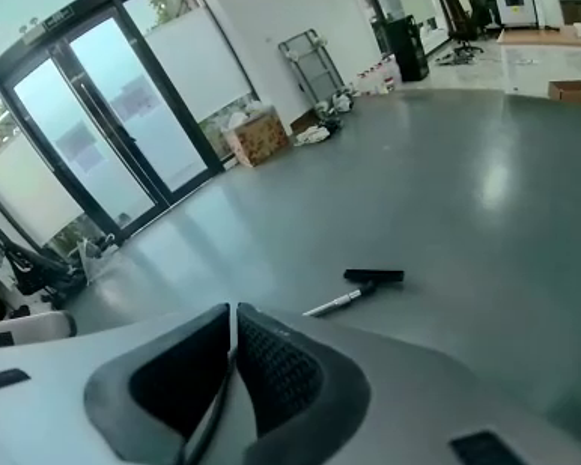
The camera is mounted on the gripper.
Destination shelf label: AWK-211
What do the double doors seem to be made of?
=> They seem to be made of glass panels in dark frames.
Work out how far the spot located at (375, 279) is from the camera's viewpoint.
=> 1.00 metres.
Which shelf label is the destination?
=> The destination shelf label is AWK-211.
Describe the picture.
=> A wrist or gripper camera looks out over a tilted view of a room with a shiny grey-green floor, a dark-headed tool with a light handle lying on it, glass double doors, and boxes and clutter along the walls.
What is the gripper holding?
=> The gripper doesn't appear to be holding anything.
